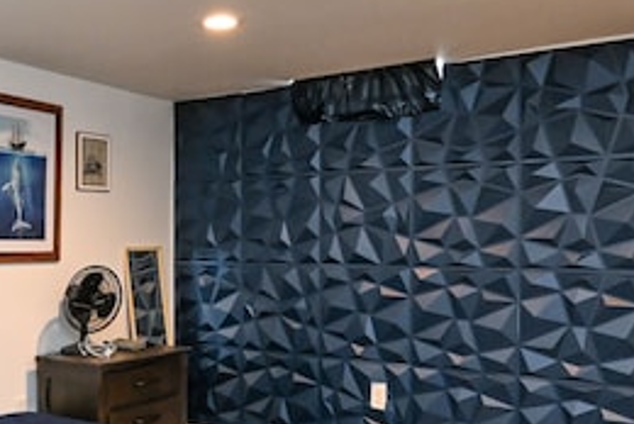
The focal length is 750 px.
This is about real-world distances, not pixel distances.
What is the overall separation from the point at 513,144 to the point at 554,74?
1.29ft

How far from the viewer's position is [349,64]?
14.3 ft

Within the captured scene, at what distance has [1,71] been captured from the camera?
379cm

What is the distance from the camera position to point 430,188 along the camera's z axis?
442 cm

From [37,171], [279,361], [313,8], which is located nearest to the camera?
[313,8]

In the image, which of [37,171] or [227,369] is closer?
[37,171]

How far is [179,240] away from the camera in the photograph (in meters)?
5.20

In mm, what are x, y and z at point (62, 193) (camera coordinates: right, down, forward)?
(-1487, -109, 4206)

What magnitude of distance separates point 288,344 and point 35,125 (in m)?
2.07

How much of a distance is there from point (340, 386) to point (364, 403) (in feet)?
0.58

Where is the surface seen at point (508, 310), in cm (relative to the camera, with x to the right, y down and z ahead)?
(97, 53, 422)

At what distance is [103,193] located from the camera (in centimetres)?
456

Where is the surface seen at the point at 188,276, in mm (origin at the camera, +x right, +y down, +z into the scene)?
(-902, 452, 5153)

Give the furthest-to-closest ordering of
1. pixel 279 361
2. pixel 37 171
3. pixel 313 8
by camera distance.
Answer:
pixel 279 361
pixel 37 171
pixel 313 8

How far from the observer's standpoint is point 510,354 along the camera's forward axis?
13.8ft

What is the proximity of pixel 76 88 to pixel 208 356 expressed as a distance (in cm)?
198

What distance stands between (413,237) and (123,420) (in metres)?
1.92

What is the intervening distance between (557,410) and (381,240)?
1271 mm

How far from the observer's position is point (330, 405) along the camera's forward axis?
15.2 feet

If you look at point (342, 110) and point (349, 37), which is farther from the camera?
point (342, 110)

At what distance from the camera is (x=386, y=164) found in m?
4.54

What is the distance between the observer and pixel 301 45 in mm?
3851
